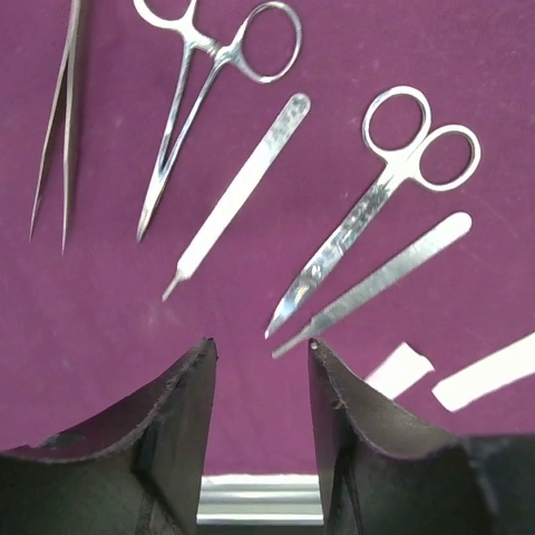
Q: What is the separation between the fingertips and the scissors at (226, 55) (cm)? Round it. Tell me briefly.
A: Around 11 cm to the scissors at (226, 55).
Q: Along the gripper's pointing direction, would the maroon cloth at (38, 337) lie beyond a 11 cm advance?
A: Nope
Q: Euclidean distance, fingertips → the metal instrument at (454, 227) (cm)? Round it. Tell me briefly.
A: Approximately 11 cm.
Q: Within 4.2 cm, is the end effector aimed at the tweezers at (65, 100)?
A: Nope
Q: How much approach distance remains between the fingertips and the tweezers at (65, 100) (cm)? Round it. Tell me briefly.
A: Approx. 9 cm.
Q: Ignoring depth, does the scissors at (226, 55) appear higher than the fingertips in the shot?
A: Yep.
